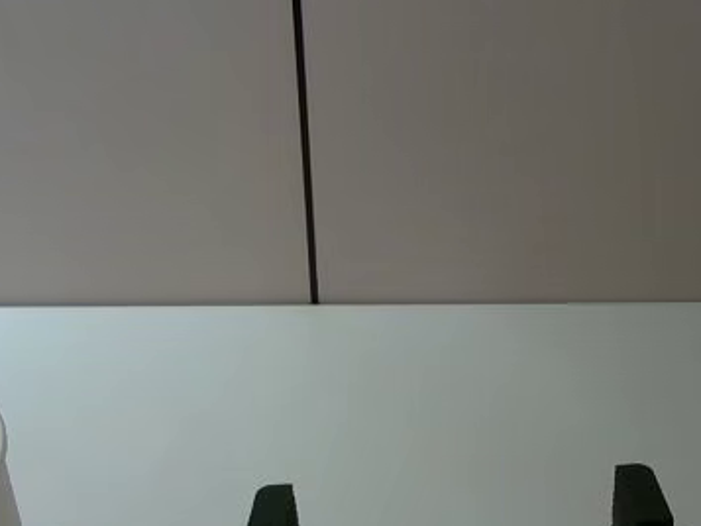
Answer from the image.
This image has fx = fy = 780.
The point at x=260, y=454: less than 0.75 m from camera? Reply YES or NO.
YES

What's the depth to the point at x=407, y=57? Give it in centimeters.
~40.9 cm

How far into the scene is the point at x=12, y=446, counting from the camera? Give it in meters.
~0.434 m

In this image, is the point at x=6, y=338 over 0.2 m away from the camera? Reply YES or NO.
YES

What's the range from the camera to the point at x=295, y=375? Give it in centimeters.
~46.7 cm

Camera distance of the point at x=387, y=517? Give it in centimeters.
~39.1 cm

